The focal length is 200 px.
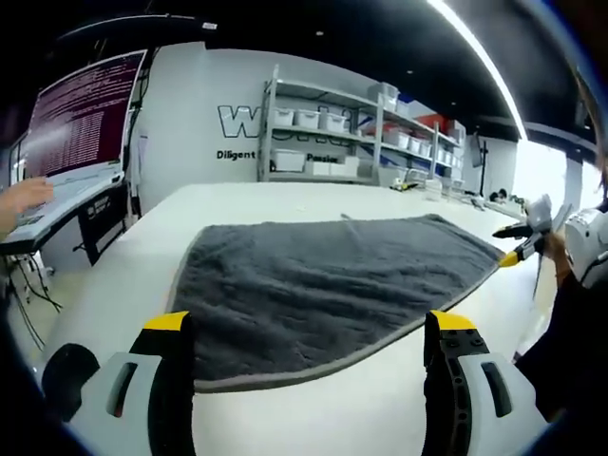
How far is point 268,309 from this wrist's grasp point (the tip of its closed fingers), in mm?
78

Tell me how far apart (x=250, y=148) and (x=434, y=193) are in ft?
7.637

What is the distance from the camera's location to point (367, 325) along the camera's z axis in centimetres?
17.2

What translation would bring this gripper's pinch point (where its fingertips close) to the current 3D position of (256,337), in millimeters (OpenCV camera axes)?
(-41, 43, 24)

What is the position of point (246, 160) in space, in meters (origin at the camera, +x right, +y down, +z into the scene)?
(-0.841, -0.922, 2.576)

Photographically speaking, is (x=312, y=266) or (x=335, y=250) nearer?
(x=312, y=266)

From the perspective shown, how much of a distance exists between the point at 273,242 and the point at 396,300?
214 millimetres

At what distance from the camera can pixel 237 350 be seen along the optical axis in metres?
0.133

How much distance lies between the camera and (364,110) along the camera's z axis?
284.5 cm

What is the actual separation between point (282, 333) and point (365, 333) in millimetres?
76

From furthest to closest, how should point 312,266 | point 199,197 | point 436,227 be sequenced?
point 199,197 → point 436,227 → point 312,266

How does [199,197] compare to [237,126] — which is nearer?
[199,197]

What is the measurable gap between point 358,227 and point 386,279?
0.219 metres

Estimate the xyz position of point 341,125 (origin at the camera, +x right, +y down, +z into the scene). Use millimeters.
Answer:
(445, -1332, 2389)

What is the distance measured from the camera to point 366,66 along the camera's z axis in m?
2.517

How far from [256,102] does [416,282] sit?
114.38 inches

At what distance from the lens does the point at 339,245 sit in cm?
35.0

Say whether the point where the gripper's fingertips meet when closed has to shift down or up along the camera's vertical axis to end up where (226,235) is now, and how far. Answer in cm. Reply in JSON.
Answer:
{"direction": "up", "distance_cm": 3.6}

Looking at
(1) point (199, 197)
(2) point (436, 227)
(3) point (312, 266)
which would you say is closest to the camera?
(3) point (312, 266)

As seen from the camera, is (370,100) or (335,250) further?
(370,100)

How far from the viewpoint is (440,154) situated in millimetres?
3388

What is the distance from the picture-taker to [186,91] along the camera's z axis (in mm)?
1824

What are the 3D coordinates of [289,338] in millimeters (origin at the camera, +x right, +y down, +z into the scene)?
(-16, 96, 154)

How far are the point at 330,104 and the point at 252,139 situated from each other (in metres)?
1.357

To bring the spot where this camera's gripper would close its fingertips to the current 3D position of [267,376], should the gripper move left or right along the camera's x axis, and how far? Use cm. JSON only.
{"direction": "left", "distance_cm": 2.7}

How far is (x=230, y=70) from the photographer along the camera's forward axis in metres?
1.988

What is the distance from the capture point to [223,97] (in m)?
2.122
